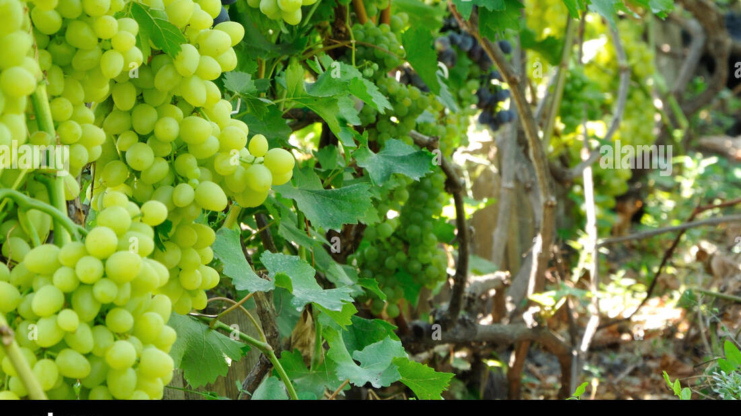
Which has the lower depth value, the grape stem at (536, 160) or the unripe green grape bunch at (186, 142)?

The unripe green grape bunch is closest.

